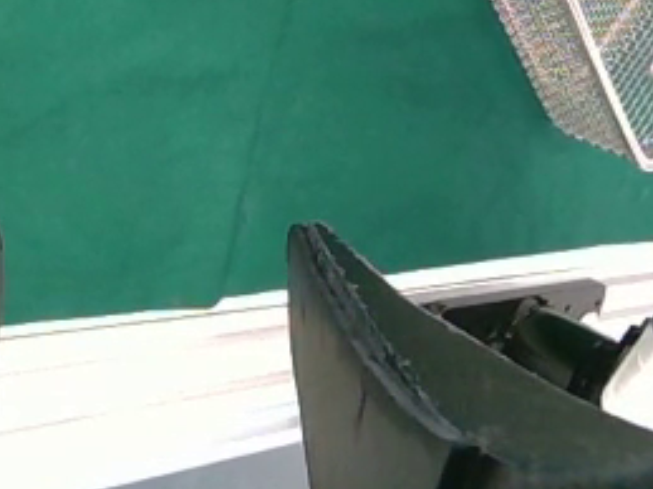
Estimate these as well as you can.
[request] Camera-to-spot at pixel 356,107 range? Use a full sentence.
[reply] The estimated depth of the spot at pixel 356,107 from the camera is 513 millimeters.
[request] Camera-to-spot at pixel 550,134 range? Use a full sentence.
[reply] The estimated depth of the spot at pixel 550,134 from the camera is 651 millimeters.
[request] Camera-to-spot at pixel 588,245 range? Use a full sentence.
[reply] The estimated depth of the spot at pixel 588,245 from the camera is 739 millimeters.
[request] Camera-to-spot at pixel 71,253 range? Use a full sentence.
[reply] The estimated depth of the spot at pixel 71,253 from the camera is 424 millimeters.
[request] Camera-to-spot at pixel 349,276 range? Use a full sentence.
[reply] The estimated depth of the spot at pixel 349,276 from the camera is 120 millimeters.
